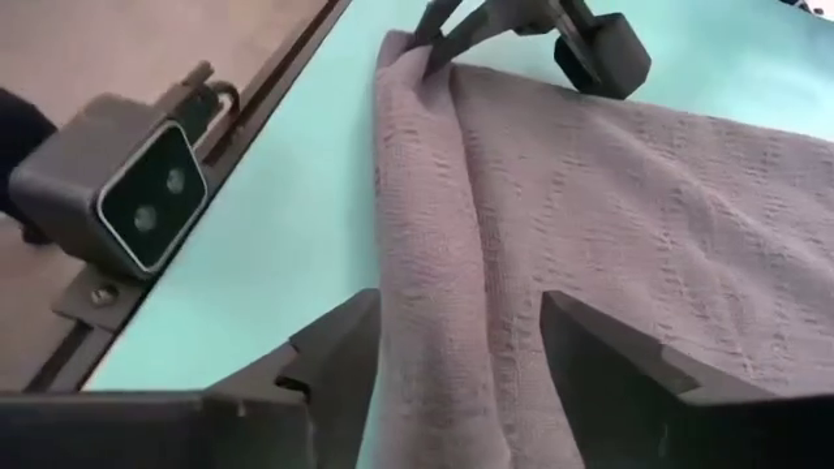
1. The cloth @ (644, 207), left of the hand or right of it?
right
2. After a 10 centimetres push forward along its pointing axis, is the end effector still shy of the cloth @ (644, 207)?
yes
